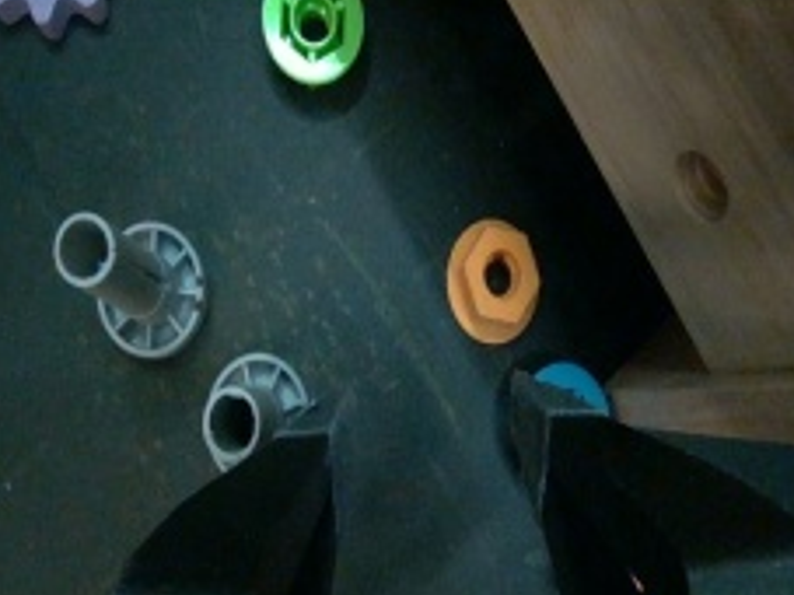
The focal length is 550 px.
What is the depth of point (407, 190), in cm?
19.6
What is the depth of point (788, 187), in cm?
9.8
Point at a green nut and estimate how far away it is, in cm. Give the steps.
Location: (313, 22)
Endpoints: (264, 21), (362, 21)
Size in pixels = 362 - 264 = 98 px
True size ≈ 3.3 cm
Depth = focal length * true size / size in pixels = 550 * 3.3 / 98 = 18.5 cm
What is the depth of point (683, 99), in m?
0.109
